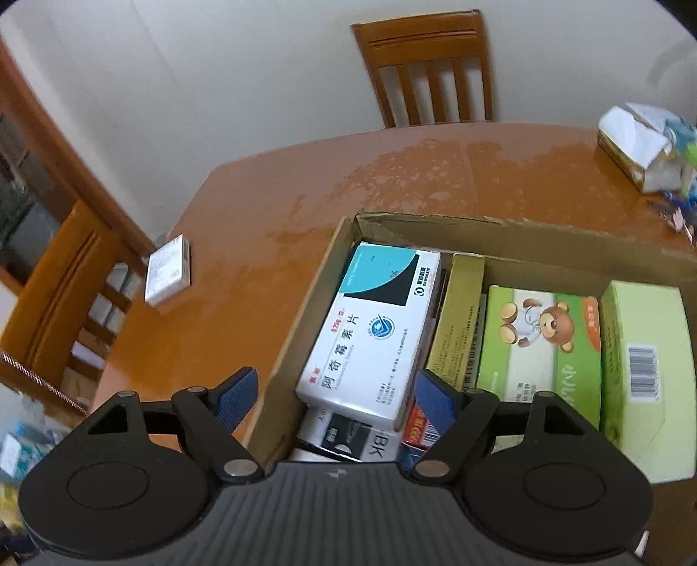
**Question:** What depth would a depth sensor at the camera report for the white-and-teal medicine box seen at (x=375, y=331)? Use centimetres.
**Answer:** ~19.3 cm

**Question:** please estimate depth for the small white box seen at (x=168, y=270)
Use centimetres.
**Answer:** ~41.7 cm

**Question:** How far is point (x=422, y=131) from where the picture was taken? Use centimetres.
**Answer:** ~46.6 cm

**Question:** How much distance lies between the small white box seen at (x=168, y=270) and point (x=592, y=397), point to point? Use centimetres.
**Answer:** ~49.2 cm

**Question:** Hey, which is nearer the camera, point (x=418, y=68) or point (x=592, y=397)?
**Answer:** point (x=592, y=397)

**Question:** need distance the white-and-teal medicine box seen at (x=375, y=331) to point (x=504, y=72)
Use centimetres.
**Answer:** ~104.6 cm

**Question:** Which is further into the scene, point (x=504, y=72) or point (x=456, y=325)?
**Answer:** point (x=504, y=72)

**Question:** How far from the camera would you say point (x=451, y=112) is? Use centimetres.
**Answer:** ~89.1 cm

